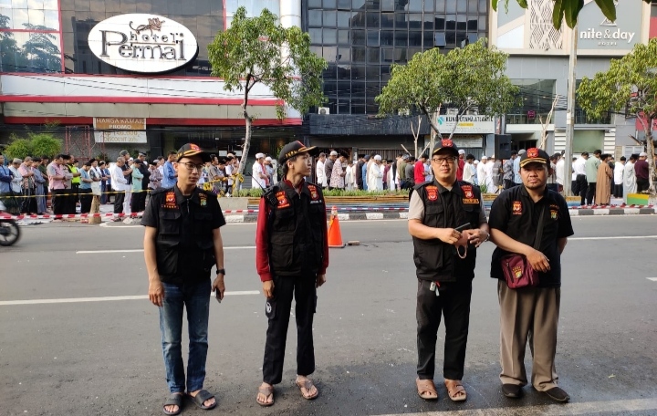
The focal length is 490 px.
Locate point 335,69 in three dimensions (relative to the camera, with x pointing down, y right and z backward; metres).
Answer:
(-8.65, 0.43, -30.72)

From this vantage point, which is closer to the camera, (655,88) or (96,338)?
(96,338)

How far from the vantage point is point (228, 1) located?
28.0 m

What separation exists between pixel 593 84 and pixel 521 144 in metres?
18.4

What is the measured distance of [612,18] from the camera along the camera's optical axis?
2.40 meters

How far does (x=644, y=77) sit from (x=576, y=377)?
15315 millimetres

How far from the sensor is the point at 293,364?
3943 mm

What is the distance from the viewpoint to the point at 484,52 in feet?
60.0

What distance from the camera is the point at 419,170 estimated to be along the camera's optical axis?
14.1 m

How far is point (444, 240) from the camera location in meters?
3.08

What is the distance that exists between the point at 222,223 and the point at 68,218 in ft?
36.1

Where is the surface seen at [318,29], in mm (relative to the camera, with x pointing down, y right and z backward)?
(-11032, -593, -30359)

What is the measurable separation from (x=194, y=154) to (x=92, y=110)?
26396 mm

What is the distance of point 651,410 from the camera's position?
3.20m

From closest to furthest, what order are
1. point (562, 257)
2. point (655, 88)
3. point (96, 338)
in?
point (96, 338) → point (562, 257) → point (655, 88)

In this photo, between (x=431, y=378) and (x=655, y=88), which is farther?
(x=655, y=88)

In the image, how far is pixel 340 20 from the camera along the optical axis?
30547 millimetres

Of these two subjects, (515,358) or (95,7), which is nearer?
(515,358)

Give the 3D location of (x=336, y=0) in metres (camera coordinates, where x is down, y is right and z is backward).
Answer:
(-12.90, 0.48, -30.52)

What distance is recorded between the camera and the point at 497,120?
3073 centimetres

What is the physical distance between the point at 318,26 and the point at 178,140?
36.3 ft

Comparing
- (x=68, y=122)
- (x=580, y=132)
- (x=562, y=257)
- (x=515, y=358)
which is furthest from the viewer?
(x=580, y=132)

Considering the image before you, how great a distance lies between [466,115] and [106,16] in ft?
71.0
